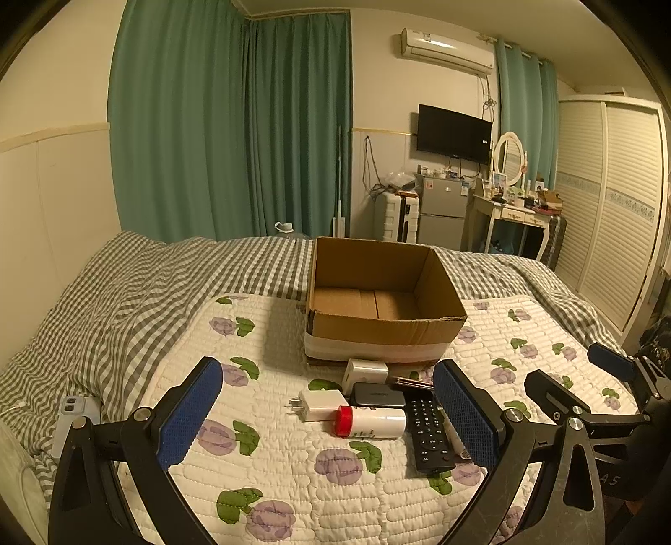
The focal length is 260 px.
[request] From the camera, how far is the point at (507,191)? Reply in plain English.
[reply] About 1.74 metres.
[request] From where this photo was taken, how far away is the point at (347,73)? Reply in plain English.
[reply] Estimated at 1.68 metres.
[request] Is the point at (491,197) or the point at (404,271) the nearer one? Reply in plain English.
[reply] Going with the point at (404,271).
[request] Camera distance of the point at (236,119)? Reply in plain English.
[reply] It's roughly 1.72 metres from the lens.
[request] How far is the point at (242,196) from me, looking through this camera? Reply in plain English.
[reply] The camera is 2.10 metres from the point at (242,196).
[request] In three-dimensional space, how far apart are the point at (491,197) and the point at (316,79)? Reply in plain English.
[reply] Estimated: 1.86 metres.
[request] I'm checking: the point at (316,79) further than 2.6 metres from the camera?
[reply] no
